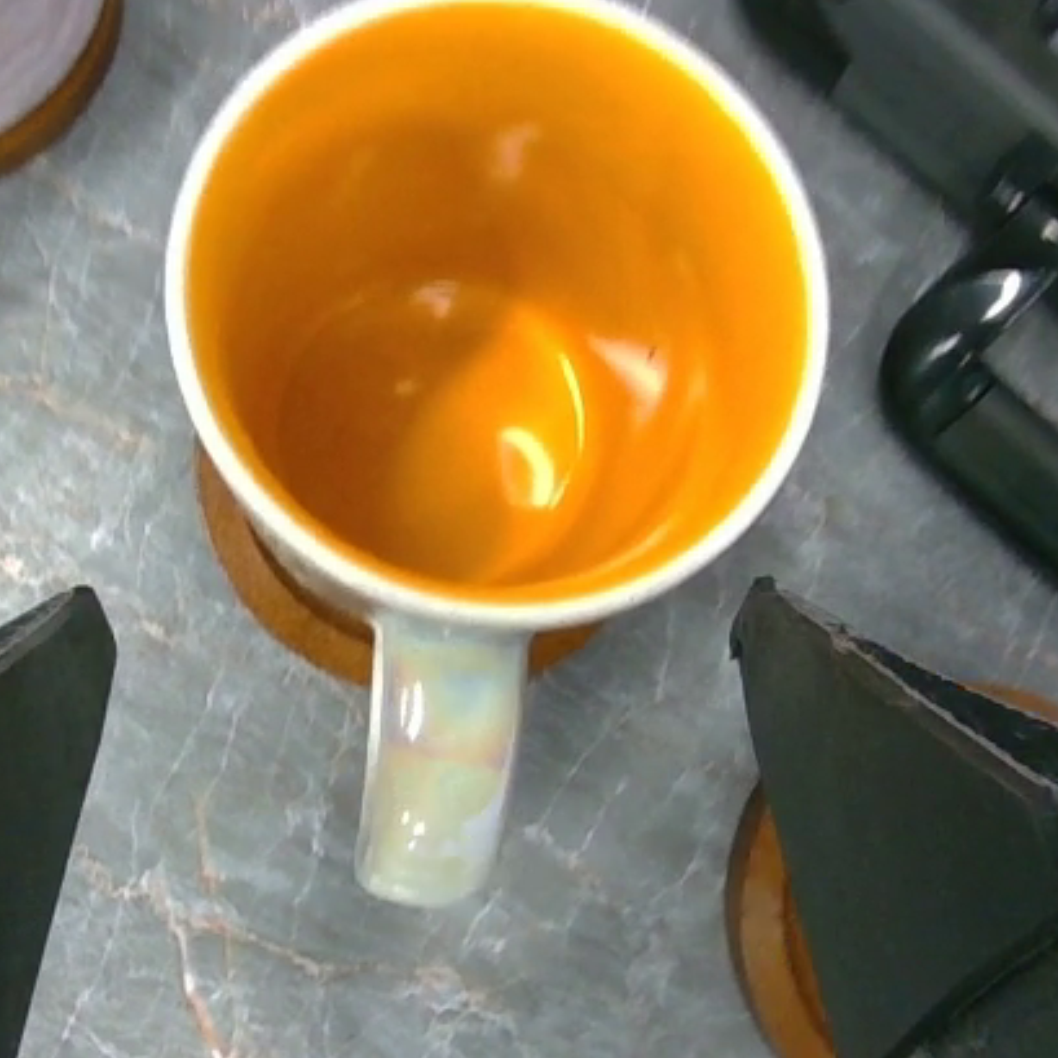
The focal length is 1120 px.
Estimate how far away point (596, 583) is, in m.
0.144
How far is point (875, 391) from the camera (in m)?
0.284
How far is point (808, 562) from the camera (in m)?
0.277
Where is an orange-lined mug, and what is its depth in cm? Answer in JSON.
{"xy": [497, 275], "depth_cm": 24.9}
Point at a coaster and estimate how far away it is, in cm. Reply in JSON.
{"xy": [314, 632], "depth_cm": 25.3}
